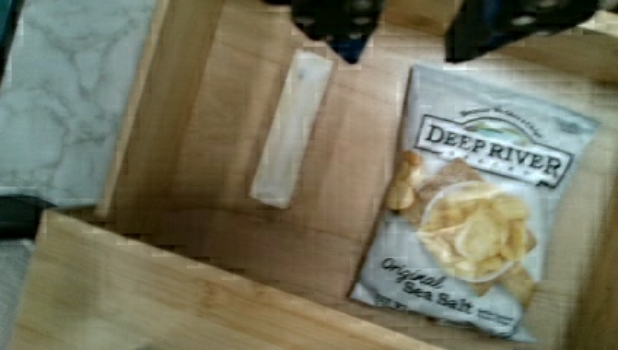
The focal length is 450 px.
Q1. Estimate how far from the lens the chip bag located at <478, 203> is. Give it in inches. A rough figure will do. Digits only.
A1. 12

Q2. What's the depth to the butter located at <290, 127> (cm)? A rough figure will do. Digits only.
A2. 34

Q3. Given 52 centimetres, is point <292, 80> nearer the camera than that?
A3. Yes

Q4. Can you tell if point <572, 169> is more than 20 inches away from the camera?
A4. No

